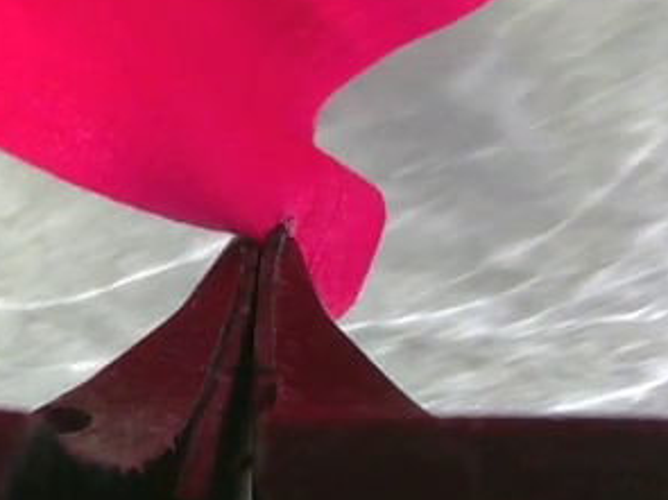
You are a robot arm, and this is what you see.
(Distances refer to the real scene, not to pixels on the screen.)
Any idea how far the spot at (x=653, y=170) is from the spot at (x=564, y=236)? Approximately 3.1 cm
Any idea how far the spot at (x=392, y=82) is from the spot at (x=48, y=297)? Approximately 10.3 cm
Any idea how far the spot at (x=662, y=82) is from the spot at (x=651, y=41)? Approximately 1.6 cm
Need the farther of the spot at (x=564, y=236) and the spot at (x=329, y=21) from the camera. The spot at (x=564, y=236)
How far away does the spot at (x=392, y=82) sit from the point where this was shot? Approximately 20.2 cm
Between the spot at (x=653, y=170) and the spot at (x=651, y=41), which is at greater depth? The spot at (x=653, y=170)
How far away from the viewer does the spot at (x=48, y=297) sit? Approximately 22.7 cm
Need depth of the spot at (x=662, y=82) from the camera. Approximately 22.5 cm
